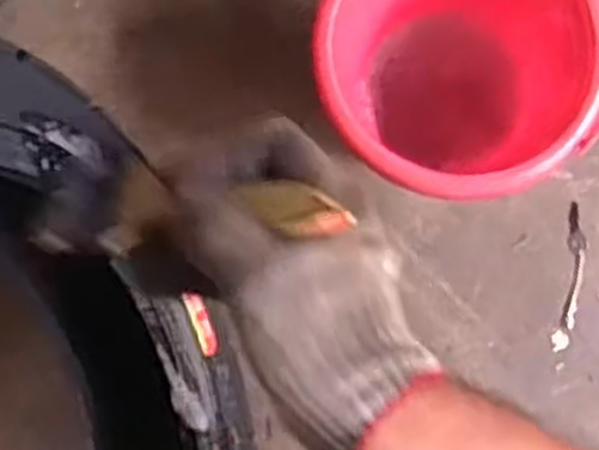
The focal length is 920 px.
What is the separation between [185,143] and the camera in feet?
2.018

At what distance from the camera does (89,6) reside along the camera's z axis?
0.607 meters

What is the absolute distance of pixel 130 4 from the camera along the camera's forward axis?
23.73 inches

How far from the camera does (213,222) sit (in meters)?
0.354

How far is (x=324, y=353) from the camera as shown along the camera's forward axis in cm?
33.5

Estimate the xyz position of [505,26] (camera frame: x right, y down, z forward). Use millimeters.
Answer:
(119, -115, 520)

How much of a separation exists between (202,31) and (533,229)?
0.248 m

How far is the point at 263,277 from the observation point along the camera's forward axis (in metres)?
0.342

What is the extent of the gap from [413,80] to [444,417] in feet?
0.901

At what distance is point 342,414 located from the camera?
334 millimetres

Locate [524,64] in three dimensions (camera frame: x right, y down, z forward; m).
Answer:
(0.134, -0.095, 0.534)

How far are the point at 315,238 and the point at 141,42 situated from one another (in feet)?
1.004

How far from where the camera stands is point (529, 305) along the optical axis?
22.75 inches

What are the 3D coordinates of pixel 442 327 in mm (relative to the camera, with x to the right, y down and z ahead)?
(90, 63, 578)

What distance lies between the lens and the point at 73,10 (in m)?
0.607
